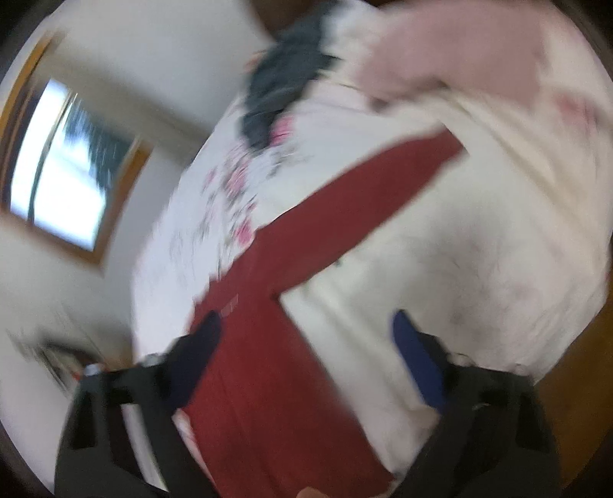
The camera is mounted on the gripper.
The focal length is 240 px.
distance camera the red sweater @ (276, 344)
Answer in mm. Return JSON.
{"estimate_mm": 360}
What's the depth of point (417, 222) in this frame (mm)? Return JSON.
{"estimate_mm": 278}
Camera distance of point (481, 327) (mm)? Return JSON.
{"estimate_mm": 191}
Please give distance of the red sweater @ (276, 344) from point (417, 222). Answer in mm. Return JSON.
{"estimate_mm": 285}
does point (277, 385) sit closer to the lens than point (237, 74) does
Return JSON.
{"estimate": true}
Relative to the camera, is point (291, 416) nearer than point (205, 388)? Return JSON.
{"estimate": true}
